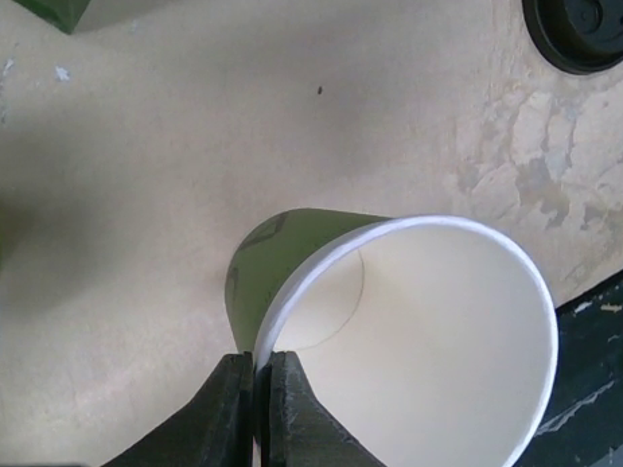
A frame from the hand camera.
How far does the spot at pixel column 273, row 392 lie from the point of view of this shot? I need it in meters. 0.110 meters
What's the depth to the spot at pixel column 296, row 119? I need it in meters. 0.293 meters
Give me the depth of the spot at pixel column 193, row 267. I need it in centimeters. 28.5 centimeters
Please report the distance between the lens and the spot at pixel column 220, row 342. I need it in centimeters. 29.5 centimeters
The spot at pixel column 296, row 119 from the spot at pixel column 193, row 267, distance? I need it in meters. 0.090 meters
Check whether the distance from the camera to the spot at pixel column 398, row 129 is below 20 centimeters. Nope
